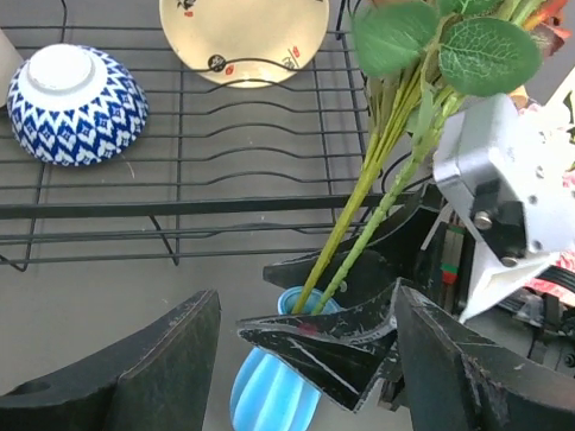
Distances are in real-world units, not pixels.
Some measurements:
**how far is it the spot at 317,48 to the spot at 204,126
Roughly is fine.**
It's about 5 in.

**What's the spatial distance between the spot at 115,27 and the spot at 235,398? Roughly is fine.**
Roughly 15 in.

**Depth estimate for the spot at 235,398, please. Roughly is fine.**
Around 12 in.

